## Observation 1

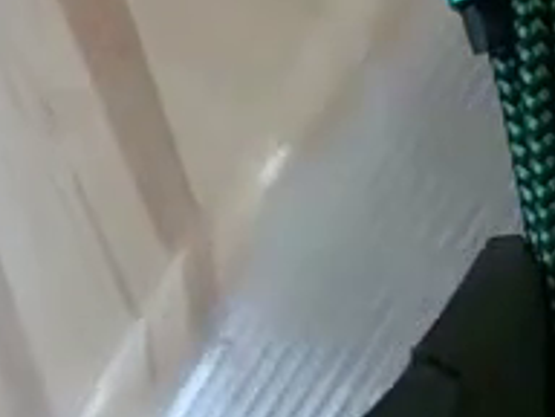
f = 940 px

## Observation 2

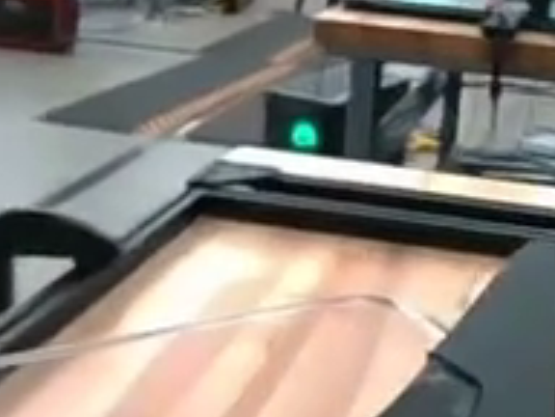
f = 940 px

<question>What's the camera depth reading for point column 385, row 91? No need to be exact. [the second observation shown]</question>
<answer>217 cm</answer>
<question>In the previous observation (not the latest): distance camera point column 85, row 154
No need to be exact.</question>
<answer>19 cm</answer>
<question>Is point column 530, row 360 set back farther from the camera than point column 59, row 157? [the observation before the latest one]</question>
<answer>no</answer>
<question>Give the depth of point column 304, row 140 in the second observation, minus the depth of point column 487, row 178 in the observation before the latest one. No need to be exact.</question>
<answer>260 cm</answer>
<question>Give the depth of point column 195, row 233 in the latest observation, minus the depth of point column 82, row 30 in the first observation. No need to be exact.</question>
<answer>59 cm</answer>
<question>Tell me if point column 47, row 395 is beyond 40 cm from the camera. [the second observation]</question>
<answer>yes</answer>
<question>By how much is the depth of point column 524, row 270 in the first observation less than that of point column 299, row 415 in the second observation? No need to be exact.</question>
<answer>45 cm</answer>
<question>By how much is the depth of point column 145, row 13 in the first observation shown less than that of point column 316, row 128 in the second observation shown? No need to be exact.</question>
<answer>255 cm</answer>
